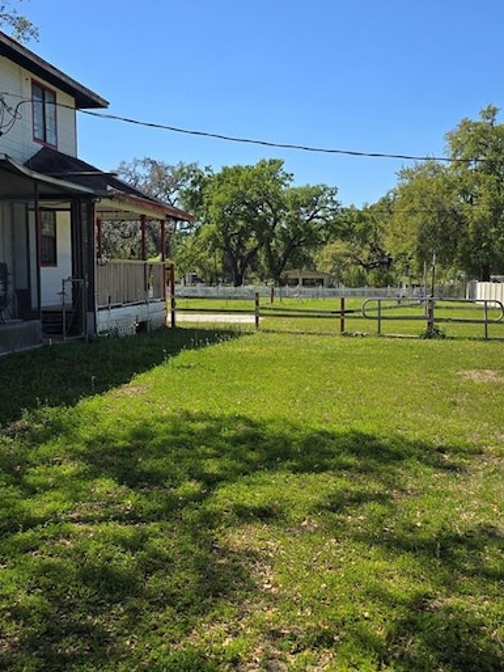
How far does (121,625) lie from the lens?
3384 millimetres

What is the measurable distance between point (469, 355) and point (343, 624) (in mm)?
11275

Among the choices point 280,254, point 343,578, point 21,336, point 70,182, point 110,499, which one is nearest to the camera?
point 343,578

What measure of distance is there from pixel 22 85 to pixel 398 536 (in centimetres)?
1365

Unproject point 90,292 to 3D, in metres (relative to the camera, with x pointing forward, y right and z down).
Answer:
(14.29, -3.15, -0.85)

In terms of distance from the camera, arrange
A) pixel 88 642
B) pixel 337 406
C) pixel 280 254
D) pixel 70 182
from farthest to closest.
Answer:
pixel 280 254
pixel 70 182
pixel 337 406
pixel 88 642

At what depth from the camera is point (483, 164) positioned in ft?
177

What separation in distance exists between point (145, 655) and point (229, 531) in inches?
55.4

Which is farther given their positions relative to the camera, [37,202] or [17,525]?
[37,202]

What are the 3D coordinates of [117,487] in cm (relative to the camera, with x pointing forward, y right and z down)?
(520, -96, 109)

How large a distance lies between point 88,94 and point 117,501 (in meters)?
14.5

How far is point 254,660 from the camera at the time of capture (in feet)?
10.3

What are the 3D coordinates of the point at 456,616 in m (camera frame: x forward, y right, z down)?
(3.54, 1.01, 1.39)

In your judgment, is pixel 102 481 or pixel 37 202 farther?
pixel 37 202

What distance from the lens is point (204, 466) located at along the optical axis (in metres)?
5.79

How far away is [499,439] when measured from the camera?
714 cm

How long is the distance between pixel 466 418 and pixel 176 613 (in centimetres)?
539

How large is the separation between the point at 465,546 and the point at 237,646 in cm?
180

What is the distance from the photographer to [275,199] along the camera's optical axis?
202ft

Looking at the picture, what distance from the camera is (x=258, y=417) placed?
765 cm

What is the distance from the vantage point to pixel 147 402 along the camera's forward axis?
8219mm

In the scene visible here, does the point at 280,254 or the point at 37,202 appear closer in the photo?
the point at 37,202

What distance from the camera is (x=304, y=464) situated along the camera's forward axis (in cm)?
597
